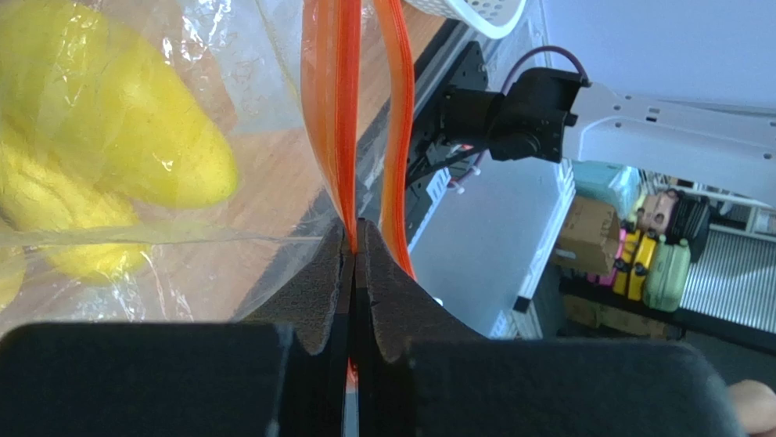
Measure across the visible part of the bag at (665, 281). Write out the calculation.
True size ~ 47.4 cm
Opposite edges: (659, 309), (673, 245)
Size in the image = sqrt((673 - 659)**2 + (309 - 245)**2) = 66 px
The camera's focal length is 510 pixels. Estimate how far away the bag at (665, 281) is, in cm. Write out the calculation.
Distance = focal length * true size / size in the image = 510 * 47.4 / 66 = 366.3 cm
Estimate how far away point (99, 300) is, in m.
0.30
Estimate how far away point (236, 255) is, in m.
0.38
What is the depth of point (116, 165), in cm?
25.1
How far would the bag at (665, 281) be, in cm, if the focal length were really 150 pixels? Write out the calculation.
Distance = focal length * true size / size in the image = 150 * 47.4 / 66 = 107.7 cm
